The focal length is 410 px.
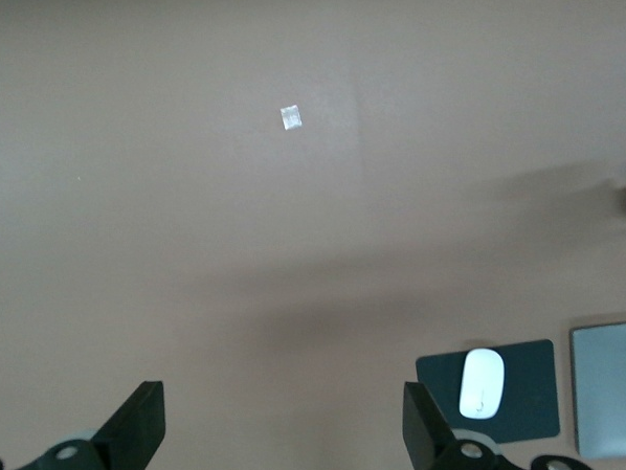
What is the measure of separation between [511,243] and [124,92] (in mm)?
597

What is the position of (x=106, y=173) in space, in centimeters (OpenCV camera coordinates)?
(-30.6, -9.1, 59.5)

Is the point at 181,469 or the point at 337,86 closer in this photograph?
the point at 337,86

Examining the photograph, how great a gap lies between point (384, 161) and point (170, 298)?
1.253 ft

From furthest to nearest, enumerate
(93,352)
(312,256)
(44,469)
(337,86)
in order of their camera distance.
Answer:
(93,352), (312,256), (337,86), (44,469)

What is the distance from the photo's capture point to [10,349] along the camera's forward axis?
645mm

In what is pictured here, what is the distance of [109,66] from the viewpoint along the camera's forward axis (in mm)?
568

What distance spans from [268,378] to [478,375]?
0.32 meters

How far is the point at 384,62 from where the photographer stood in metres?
0.55

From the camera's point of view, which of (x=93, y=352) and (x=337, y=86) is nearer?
(x=337, y=86)

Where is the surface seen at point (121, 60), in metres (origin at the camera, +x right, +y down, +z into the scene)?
(-0.269, -0.246, 0.566)

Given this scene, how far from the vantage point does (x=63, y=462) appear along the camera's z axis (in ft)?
0.33

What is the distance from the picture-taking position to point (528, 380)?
614 mm

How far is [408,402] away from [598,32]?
61.7 centimetres

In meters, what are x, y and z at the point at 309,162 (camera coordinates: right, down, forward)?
(-0.005, -0.103, 0.580)

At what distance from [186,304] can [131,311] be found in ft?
0.30

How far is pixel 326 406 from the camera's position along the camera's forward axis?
63.8 cm

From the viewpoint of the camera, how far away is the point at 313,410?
0.64 metres

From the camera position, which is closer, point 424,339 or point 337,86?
point 337,86

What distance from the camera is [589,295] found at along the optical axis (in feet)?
1.95

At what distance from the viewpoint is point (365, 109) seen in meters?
0.56

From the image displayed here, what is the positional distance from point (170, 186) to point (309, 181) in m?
0.20

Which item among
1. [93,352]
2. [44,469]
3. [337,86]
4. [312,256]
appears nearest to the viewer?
[44,469]
